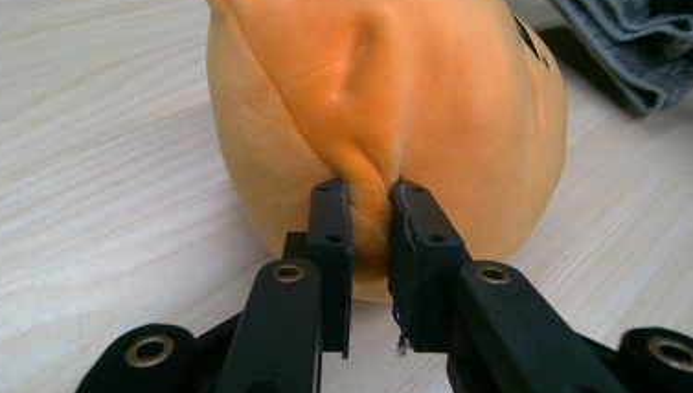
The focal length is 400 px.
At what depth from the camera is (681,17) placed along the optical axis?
0.857 feet

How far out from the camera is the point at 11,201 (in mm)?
166

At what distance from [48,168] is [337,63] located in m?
0.158

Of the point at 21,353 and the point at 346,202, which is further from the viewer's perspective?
the point at 21,353

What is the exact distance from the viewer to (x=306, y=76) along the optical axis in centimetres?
9.8

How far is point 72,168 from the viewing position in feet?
0.592

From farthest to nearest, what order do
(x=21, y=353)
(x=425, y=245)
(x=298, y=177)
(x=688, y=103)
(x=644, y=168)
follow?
(x=688, y=103), (x=644, y=168), (x=21, y=353), (x=298, y=177), (x=425, y=245)

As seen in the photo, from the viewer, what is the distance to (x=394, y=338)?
17.1cm

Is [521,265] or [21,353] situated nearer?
[21,353]

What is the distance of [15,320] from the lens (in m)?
0.143

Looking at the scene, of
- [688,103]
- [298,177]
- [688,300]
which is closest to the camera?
[298,177]

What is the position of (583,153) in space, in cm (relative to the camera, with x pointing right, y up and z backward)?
(15.3, 2.8, -26.1)

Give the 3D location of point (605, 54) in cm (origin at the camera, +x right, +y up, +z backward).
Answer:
(17.9, 9.9, -28.0)

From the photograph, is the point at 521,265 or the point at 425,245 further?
the point at 521,265

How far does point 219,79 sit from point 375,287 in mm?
69

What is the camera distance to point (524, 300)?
0.214ft

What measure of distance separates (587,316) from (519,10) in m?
0.269

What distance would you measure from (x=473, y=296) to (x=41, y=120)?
0.218 m

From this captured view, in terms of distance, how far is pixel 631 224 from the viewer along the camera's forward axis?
235 millimetres

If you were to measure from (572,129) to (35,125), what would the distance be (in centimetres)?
31.6

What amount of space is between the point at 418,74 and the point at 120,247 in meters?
0.142

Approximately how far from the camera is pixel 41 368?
0.138 meters

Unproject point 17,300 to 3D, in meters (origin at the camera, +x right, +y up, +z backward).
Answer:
(-0.126, -0.040, -0.147)
